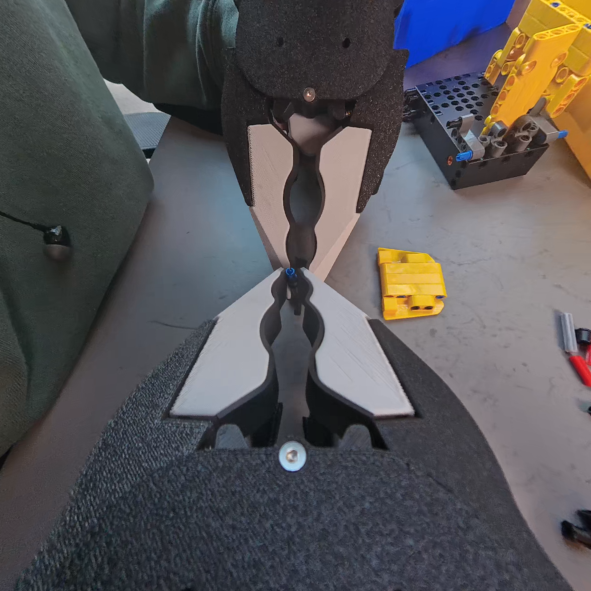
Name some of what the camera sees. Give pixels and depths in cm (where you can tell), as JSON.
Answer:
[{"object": "pin", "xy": [289, 274]}, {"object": "table", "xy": [479, 255], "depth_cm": 17.2}, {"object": "yellow beam build", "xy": [537, 64], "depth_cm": 13.8}, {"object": "yellow block", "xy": [411, 284], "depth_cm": 16.1}, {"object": "green sleeve", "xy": [64, 160], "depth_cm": 16.0}]

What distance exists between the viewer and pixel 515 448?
127 mm

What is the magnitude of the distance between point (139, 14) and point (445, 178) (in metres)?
0.312

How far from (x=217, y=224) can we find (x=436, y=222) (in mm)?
175

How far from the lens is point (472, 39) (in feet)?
0.908

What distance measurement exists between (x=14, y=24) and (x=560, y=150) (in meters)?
0.378

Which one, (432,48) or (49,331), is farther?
(432,48)

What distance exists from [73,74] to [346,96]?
7.45 inches

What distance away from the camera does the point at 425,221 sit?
7.44 inches

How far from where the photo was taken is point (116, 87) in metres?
0.408

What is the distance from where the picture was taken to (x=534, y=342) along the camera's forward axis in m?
0.146

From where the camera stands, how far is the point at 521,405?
5.27 inches

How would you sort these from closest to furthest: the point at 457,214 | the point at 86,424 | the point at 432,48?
the point at 86,424
the point at 457,214
the point at 432,48

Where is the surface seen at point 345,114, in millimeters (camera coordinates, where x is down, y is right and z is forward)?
(-95, 26, 130)

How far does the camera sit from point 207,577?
0.123 ft

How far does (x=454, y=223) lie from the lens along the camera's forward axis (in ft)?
0.606

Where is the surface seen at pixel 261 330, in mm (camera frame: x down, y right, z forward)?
(13, -12, 90)

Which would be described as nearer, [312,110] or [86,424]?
[312,110]
